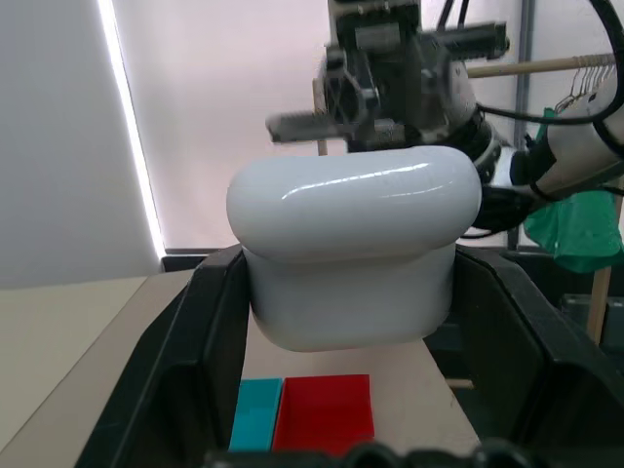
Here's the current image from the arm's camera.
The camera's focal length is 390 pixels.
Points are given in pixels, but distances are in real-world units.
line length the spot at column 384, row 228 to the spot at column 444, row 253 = 0.8 inches.
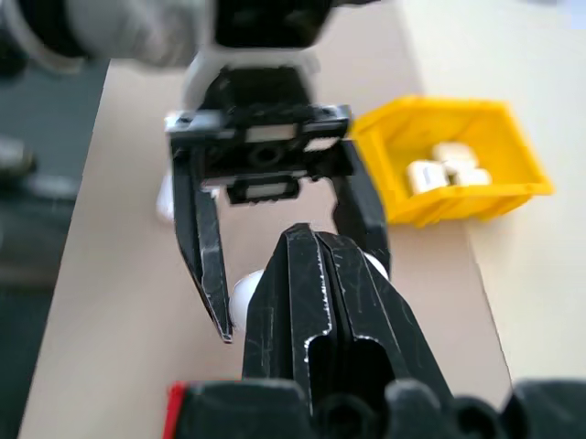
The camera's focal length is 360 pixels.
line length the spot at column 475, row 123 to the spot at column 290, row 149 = 12.4 inches.
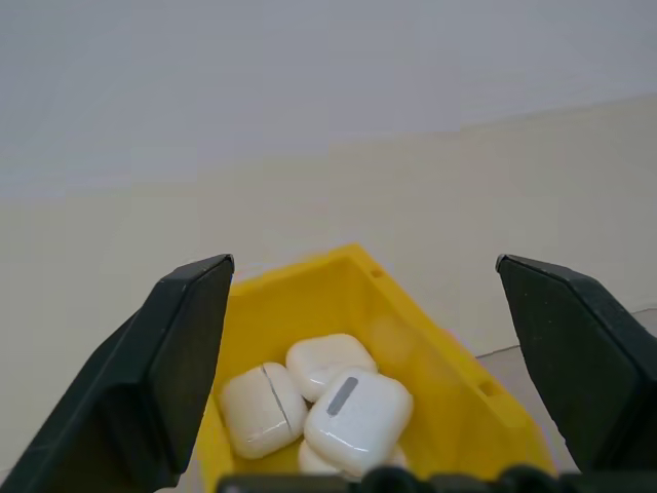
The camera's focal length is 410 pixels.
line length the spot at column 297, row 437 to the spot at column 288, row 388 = 1.0 inches.
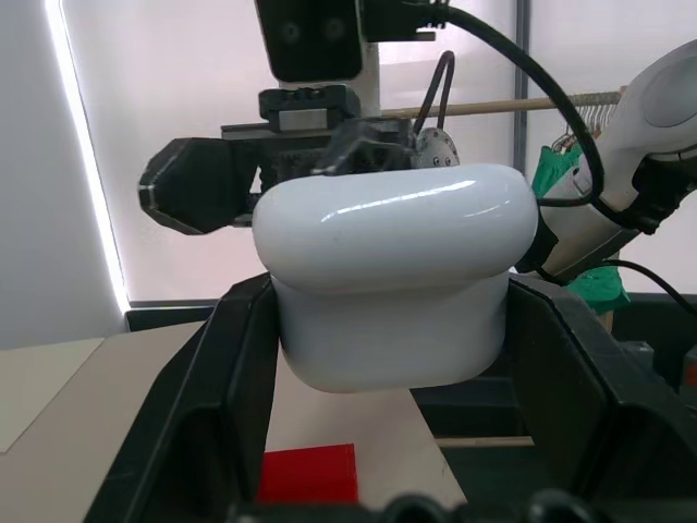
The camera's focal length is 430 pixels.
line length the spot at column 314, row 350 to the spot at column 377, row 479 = 10.9 inches.
